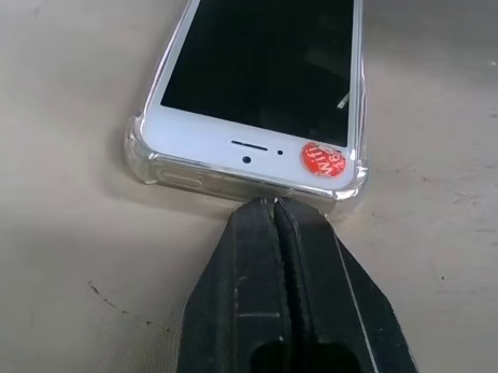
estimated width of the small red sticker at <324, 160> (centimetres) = 1.1
